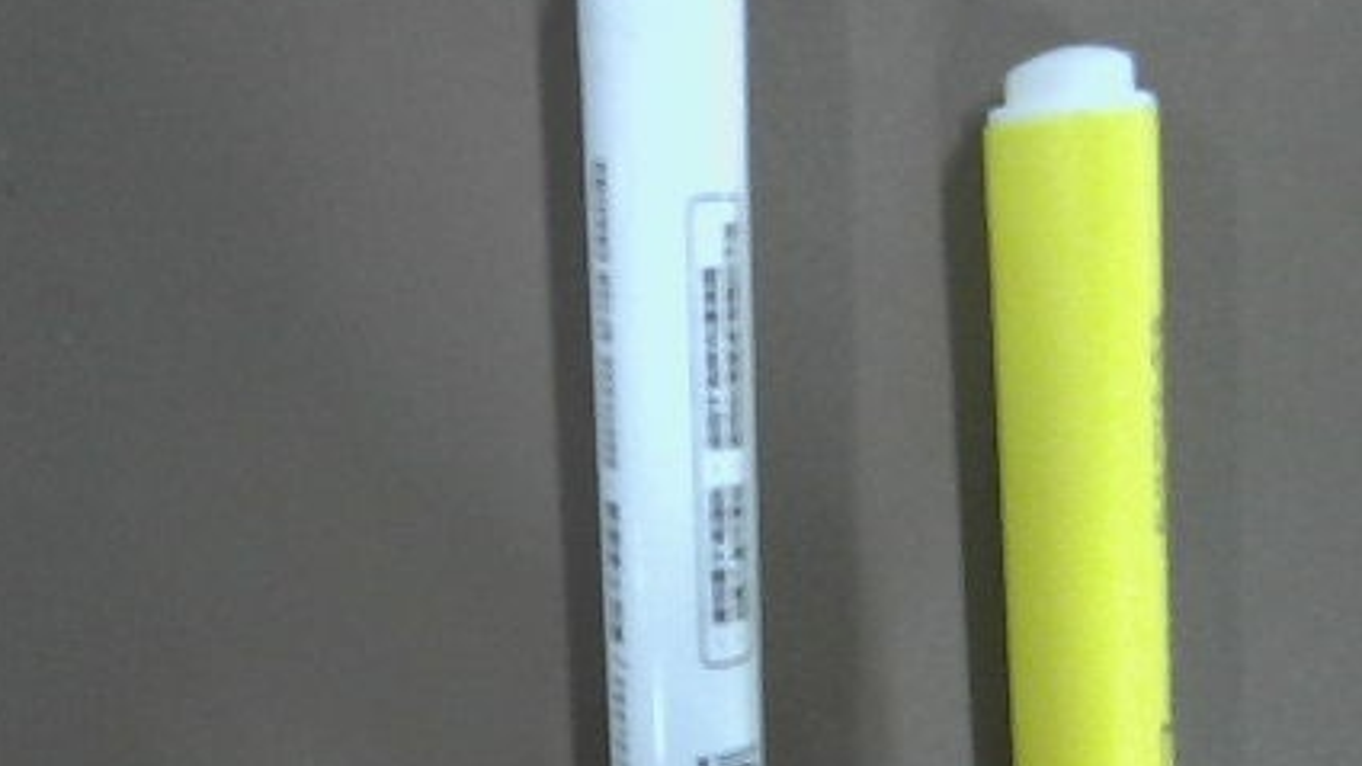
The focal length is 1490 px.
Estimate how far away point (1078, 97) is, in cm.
13.4
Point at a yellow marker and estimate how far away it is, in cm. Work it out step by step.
Pixel: (1075, 123)
Edge pixels: (1010, 632), (1167, 628)
Size in pixels = √((1167 - 1010)² + (632 - 628)²) = 157 px
True size ≈ 1.4 cm
Depth = focal length × true size / size in pixels = 1490 × 1.4 / 157 = 13.3 cm
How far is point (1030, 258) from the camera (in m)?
0.138
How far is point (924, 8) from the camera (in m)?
0.146
